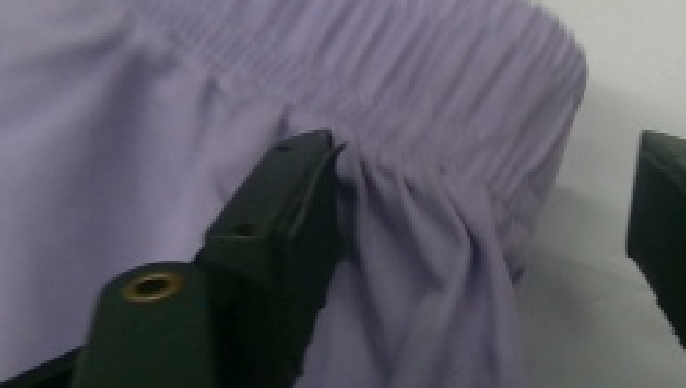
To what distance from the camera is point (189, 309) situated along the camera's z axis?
68mm

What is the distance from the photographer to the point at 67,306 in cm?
12.5

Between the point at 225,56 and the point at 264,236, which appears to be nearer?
the point at 264,236

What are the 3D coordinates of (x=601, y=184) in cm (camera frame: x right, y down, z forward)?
(5.8, -0.2, 12.8)

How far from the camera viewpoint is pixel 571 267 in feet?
0.401

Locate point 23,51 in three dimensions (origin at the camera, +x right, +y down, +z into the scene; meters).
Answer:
(-0.087, -0.040, 0.179)

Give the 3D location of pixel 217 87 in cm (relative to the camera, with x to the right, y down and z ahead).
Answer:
(-3.1, -2.7, 15.6)

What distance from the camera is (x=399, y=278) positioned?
107 millimetres

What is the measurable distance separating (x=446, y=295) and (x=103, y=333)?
0.054 meters

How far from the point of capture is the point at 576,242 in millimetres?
123

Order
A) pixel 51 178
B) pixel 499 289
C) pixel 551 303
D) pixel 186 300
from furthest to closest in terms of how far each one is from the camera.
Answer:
pixel 51 178 > pixel 551 303 > pixel 499 289 > pixel 186 300

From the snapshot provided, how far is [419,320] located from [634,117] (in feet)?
0.249

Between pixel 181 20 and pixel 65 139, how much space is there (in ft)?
0.146

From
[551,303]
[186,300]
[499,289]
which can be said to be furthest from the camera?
[551,303]

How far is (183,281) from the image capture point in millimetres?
72

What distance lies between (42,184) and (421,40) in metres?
0.091

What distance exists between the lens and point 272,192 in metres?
0.083

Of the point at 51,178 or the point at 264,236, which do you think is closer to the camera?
the point at 264,236

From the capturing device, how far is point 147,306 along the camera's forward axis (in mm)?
69

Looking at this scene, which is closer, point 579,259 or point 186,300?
point 186,300

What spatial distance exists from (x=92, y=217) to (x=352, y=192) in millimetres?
59

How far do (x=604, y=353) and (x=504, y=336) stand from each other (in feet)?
0.106

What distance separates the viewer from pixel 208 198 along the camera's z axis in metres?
0.134
